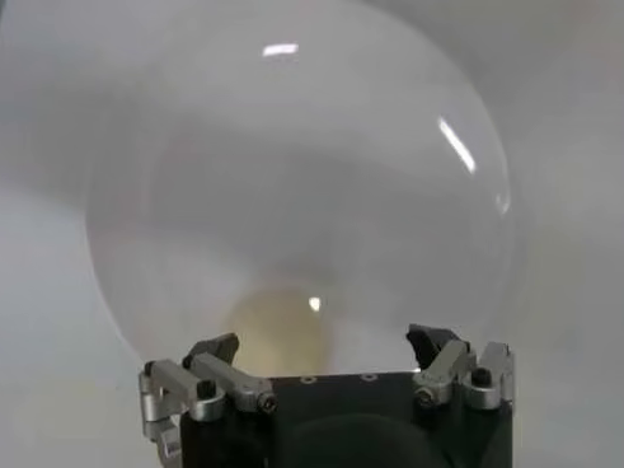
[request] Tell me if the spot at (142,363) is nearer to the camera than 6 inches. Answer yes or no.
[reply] no
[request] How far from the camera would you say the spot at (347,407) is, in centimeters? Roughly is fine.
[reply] 15 centimeters
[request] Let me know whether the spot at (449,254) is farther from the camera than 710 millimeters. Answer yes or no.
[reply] no
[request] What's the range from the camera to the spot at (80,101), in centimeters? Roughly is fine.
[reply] 30 centimeters
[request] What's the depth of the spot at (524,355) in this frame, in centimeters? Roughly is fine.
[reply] 36 centimeters
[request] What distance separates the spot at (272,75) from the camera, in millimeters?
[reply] 312 millimeters
